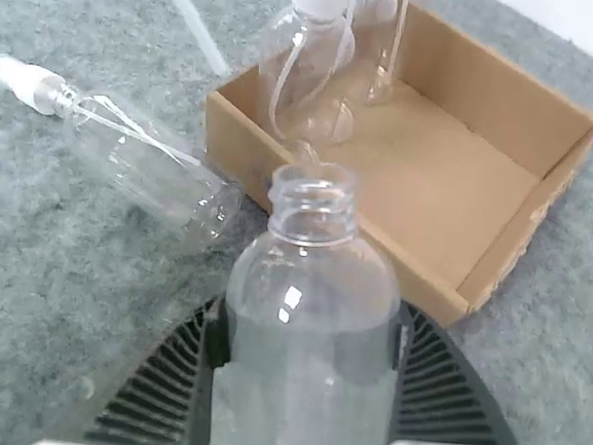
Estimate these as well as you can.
[request] How much distance separates the camera from the uncapped bottle at (306, 275)?
[reply] It's about 11.4 cm away.
[request] which is deeper the surface at (208, 1) or the surface at (171, 310)
[reply] The surface at (208, 1) is the more distant one.
[request] Compute the norm of the vector from the surface at (171, 310) to the surface at (481, 121).
[reply] roughly 22.5 cm
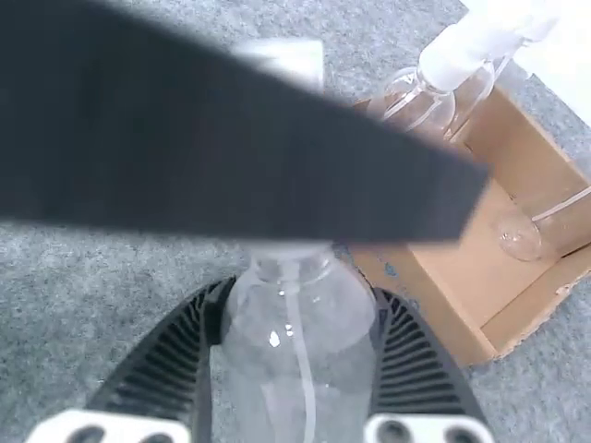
[request] How much distance separates the camera from the surface at (120, 298)?
[reply] It's about 21.7 cm away.
[request] which is deeper the surface at (556, 257) or the surface at (286, 317)
[reply] The surface at (556, 257) is the more distant one.
[request] Compute the norm of the vector from the surface at (286, 317) to the surface at (543, 386).
[reply] roughly 23.0 cm
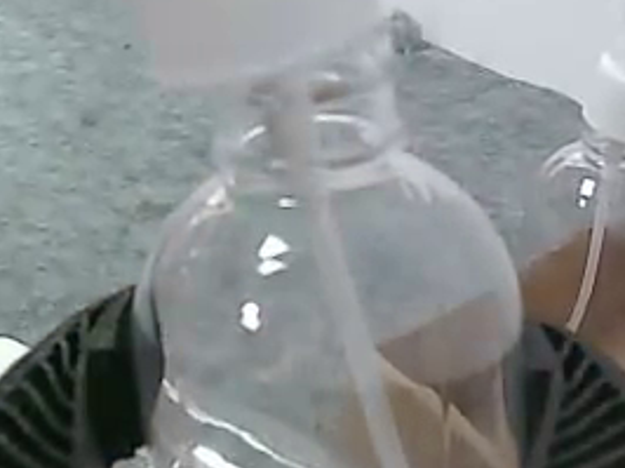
[request] How much distance separates the camera from the bottle at (316, 259)?
[reply] It's about 11.3 cm away.
[request] which is deeper the surface at (515, 95) or the surface at (388, 304)
[reply] The surface at (515, 95) is the more distant one.
[request] Compute the norm of the vector from the surface at (83, 19) to the bottle at (316, 259).
[reply] roughly 54.0 cm
